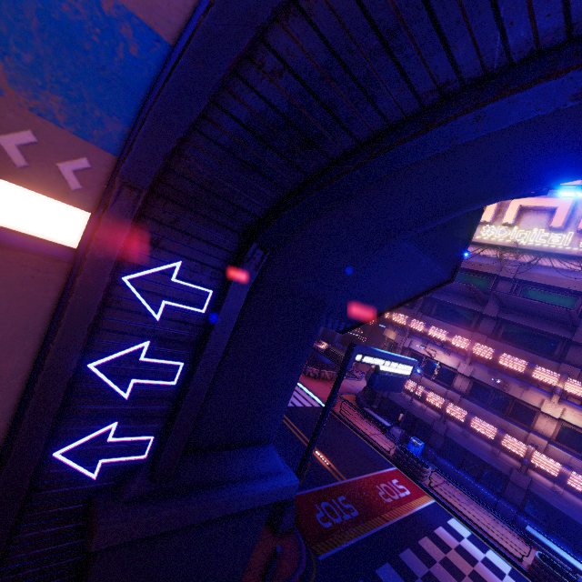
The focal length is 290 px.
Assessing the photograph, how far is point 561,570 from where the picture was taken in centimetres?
1352

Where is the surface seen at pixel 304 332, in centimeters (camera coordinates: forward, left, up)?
(693, -31, -98)

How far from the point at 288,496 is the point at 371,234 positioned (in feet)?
21.6

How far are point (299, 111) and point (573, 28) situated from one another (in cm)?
230

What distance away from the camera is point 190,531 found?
593 cm

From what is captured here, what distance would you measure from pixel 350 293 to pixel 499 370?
1696 centimetres

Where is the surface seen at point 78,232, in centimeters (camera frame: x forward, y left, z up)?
(452, 330, 91)

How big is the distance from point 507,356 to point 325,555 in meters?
16.6

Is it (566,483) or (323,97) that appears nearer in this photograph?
(323,97)

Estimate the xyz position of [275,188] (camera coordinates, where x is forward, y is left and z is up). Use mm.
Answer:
(4398, 241, 1546)

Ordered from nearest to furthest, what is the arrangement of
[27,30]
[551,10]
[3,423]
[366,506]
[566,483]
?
[551,10]
[27,30]
[3,423]
[366,506]
[566,483]

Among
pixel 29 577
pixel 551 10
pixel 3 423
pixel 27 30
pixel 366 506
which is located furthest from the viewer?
pixel 366 506

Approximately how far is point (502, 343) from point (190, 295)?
22780 millimetres

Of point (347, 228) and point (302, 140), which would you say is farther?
point (347, 228)

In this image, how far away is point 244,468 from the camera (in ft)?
21.5

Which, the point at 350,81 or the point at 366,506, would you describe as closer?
the point at 350,81

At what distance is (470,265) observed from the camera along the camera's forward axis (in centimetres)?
2314

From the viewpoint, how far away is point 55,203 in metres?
4.18

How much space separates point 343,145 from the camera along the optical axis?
12.0ft

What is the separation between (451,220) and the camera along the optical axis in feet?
29.6

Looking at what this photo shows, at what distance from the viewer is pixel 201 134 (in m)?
3.54

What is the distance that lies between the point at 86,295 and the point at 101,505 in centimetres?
355

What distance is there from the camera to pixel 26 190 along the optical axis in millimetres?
3955
